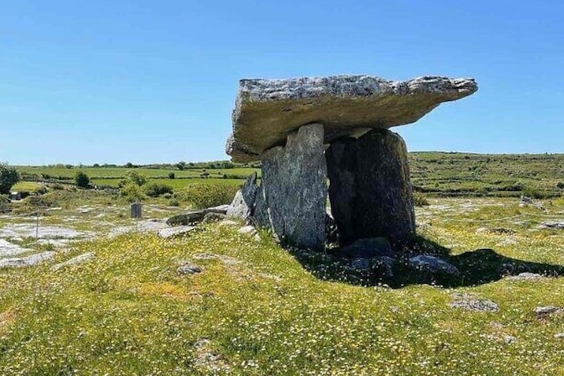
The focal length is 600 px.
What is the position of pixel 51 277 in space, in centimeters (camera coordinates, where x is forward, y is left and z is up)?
(1725, 660, -255)

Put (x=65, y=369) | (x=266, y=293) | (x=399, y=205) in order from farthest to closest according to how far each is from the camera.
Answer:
1. (x=399, y=205)
2. (x=266, y=293)
3. (x=65, y=369)

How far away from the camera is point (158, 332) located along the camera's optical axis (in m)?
11.8

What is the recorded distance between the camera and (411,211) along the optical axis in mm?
23660

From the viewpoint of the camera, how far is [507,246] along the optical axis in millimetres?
23306

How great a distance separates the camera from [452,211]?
51.5 metres

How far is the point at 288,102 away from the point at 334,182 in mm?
7368

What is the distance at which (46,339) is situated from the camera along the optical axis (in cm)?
1190

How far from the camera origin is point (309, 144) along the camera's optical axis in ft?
68.3

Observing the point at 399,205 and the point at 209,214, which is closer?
the point at 399,205

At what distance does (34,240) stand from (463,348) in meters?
25.1

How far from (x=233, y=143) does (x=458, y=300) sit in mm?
11725

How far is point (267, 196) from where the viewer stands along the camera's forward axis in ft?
75.3

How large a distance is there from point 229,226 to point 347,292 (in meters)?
8.70

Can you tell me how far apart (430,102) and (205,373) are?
45.1ft

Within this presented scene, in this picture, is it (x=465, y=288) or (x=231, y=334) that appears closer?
(x=231, y=334)

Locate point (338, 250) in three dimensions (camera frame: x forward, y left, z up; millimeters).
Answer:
(21725, -2038, -2250)

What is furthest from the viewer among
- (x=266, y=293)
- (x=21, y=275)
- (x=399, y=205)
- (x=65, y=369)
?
(x=399, y=205)

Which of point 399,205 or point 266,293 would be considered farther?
point 399,205

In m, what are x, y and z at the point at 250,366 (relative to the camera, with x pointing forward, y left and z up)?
(10.18, 0.53, -3.02)

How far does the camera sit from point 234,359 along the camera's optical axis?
34.4ft

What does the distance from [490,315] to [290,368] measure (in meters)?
5.66

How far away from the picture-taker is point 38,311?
13462 mm
